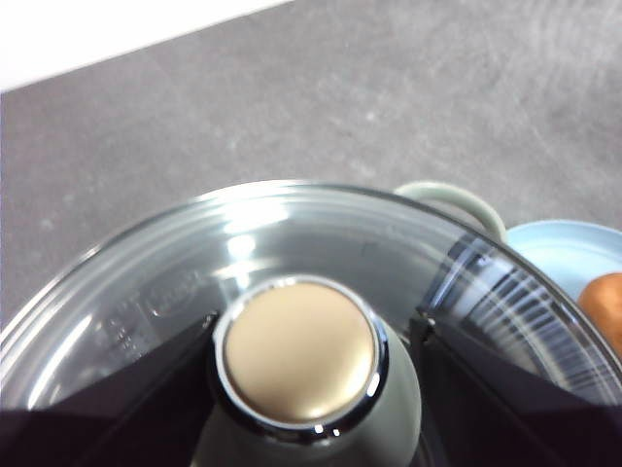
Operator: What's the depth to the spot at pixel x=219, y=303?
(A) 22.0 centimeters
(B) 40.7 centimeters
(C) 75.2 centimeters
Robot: (A)
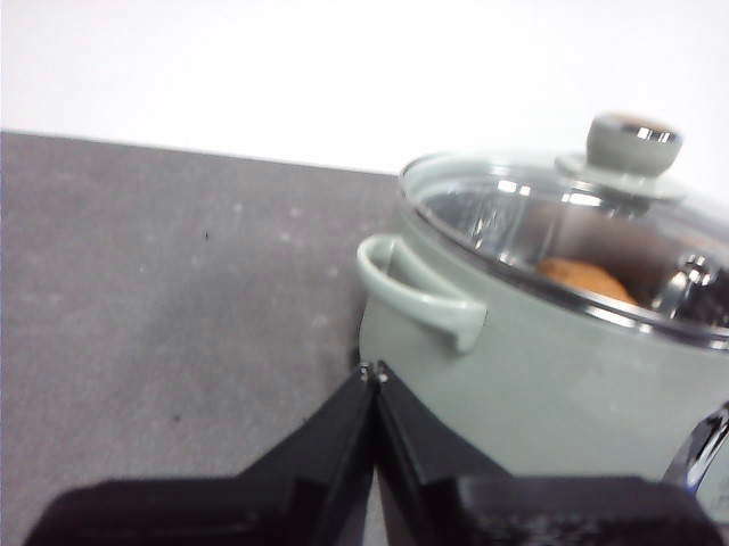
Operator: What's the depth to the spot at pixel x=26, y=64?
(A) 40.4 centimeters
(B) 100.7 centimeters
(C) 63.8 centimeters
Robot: (C)
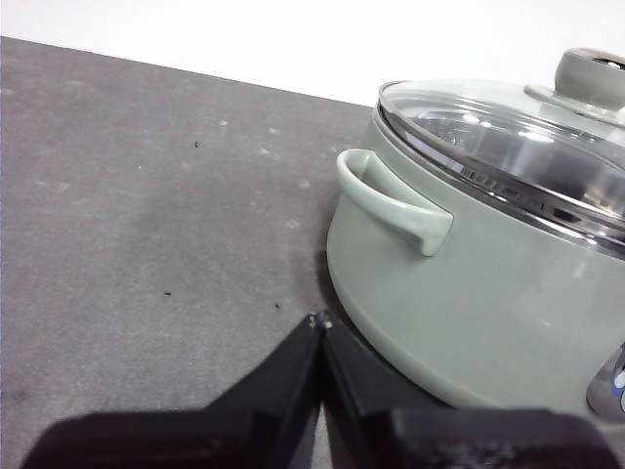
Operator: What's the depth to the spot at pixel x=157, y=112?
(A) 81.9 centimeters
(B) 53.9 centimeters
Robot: (B)
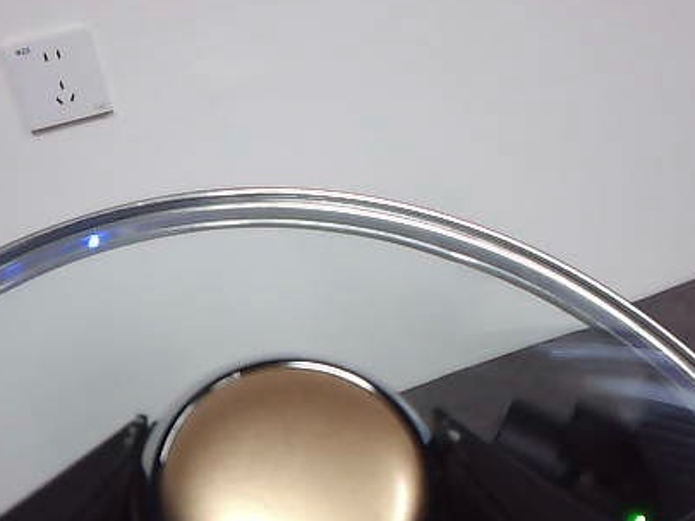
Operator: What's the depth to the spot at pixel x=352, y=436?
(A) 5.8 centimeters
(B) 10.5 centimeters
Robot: (B)
